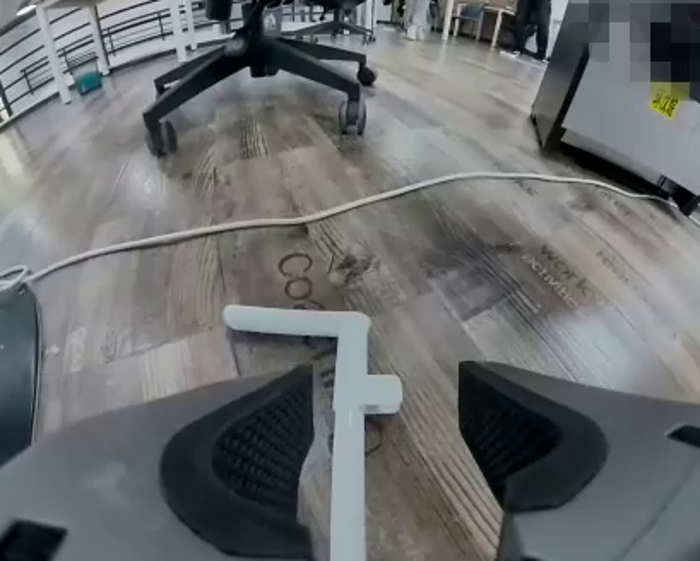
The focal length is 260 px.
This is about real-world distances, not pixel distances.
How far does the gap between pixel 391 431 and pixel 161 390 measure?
0.633 feet

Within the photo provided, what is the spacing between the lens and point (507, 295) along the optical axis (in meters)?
0.249

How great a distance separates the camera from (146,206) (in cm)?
33.3

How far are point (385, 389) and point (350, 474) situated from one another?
0.060 meters

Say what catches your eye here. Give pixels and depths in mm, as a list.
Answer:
- bar (343, 438): 159 mm

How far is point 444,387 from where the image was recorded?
203 millimetres

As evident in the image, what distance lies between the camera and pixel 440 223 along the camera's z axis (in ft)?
1.024

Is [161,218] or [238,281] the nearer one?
[238,281]

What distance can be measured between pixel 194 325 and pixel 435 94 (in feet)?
2.771

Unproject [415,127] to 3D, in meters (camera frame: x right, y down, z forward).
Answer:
(0.136, -0.330, 0.483)

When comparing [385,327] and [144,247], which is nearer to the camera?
[385,327]

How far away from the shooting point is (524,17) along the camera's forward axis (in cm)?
178.5

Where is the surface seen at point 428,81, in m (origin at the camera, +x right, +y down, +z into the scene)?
(0.278, -0.732, 0.749)

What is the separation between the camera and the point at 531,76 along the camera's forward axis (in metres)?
1.176

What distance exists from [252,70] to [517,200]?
2.211 feet

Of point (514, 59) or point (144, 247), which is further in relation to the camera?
point (514, 59)

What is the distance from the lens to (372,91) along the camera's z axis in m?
0.631

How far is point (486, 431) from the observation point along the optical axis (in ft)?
0.237
